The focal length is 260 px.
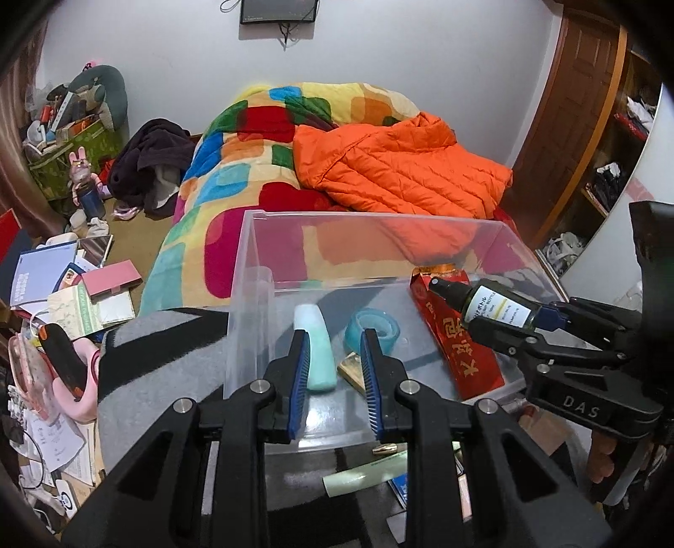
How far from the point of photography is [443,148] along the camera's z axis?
57.7 centimetres

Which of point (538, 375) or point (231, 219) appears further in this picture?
point (231, 219)

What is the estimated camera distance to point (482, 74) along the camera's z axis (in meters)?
1.260

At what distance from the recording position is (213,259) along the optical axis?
33.7 cm

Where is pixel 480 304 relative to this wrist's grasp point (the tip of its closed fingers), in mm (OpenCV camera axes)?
(96, -13, 24)

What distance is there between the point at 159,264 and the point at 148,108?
1.481 metres

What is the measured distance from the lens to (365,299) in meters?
0.238

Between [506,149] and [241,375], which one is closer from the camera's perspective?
[241,375]

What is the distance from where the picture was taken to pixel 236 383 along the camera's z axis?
0.326 ft

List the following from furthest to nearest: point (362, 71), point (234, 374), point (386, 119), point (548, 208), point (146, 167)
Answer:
point (548, 208) > point (362, 71) > point (386, 119) > point (146, 167) > point (234, 374)

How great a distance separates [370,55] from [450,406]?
5.730 ft

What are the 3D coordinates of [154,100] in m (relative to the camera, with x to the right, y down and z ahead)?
(-1.116, -1.048, 1.012)

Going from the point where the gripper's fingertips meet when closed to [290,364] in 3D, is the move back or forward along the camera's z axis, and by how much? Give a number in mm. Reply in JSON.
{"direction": "back", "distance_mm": 36}

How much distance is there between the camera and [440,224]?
221 millimetres

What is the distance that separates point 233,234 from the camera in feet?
1.190

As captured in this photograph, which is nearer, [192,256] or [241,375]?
[241,375]

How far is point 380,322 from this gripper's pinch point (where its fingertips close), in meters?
0.074

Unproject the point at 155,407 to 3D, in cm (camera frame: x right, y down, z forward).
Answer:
(-13.5, 10.0, 13.7)

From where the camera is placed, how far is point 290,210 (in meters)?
0.419

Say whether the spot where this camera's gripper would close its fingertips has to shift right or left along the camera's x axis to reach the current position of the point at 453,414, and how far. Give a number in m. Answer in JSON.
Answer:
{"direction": "right", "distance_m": 0.037}

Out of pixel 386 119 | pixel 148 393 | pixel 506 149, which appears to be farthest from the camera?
pixel 506 149

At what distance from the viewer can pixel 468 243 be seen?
243 mm

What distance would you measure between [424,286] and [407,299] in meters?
0.027

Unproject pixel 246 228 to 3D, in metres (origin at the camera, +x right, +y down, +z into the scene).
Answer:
(-0.063, -0.030, 0.171)

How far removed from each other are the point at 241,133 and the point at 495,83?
1.969 metres

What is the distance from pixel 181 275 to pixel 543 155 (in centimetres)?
246.7

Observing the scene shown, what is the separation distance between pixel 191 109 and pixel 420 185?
4.986 ft
